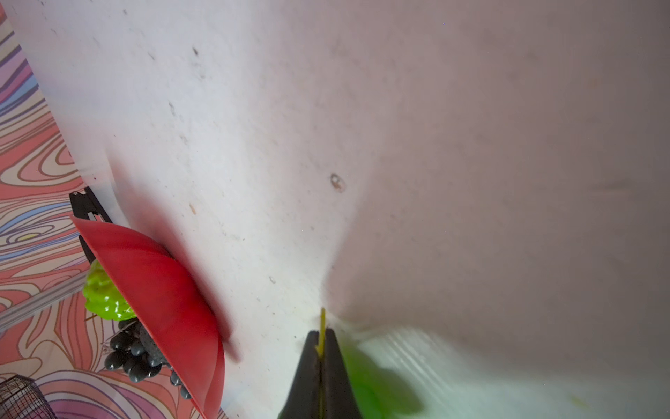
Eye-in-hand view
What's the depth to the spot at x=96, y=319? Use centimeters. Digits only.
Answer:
74.4
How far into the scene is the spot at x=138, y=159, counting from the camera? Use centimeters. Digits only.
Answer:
18.8
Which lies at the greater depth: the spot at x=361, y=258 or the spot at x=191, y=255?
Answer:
spot at x=191, y=255
